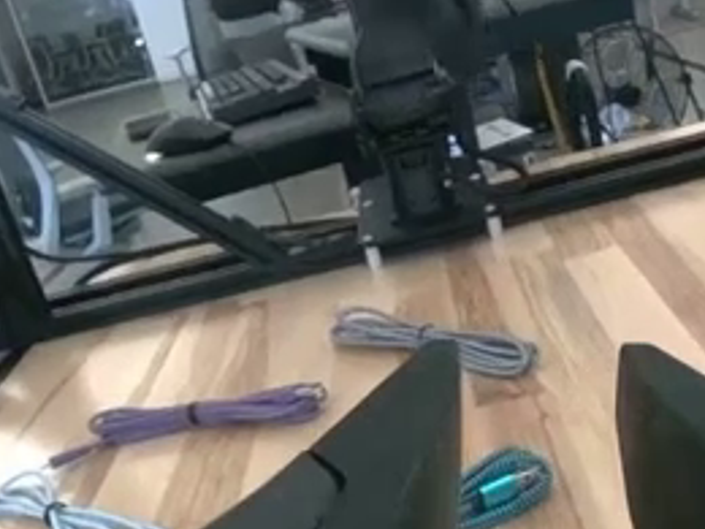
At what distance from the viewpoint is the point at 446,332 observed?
0.596m

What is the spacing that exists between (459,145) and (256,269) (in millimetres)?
207

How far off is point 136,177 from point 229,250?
0.322 feet

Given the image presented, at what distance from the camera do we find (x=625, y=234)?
0.675m

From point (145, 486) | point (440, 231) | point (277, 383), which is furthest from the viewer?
point (440, 231)

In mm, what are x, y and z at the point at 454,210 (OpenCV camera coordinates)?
(90, -47, 772)

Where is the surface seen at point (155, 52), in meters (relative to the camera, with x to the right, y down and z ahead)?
(-0.954, -1.047, 4.529)

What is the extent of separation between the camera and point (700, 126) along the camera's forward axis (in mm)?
801

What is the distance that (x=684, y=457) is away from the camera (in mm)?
80

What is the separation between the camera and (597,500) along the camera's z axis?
39.2 centimetres

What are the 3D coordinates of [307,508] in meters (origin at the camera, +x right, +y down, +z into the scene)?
(-0.003, 0.018, 0.067)

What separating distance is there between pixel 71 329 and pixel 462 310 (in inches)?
14.62

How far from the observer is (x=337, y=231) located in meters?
0.827

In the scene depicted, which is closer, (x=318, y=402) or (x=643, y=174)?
(x=318, y=402)

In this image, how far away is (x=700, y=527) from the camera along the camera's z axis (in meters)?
0.077

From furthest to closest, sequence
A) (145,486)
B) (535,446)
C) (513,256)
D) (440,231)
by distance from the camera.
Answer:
1. (440,231)
2. (513,256)
3. (145,486)
4. (535,446)

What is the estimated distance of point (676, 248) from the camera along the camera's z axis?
62.5cm

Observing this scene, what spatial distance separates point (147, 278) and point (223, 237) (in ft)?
0.374

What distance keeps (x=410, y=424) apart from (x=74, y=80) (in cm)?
474.5

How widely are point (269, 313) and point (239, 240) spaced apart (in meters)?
0.088

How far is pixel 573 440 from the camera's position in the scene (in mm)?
439

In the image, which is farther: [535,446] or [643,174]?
[643,174]

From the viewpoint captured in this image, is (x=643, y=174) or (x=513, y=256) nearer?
(x=513, y=256)
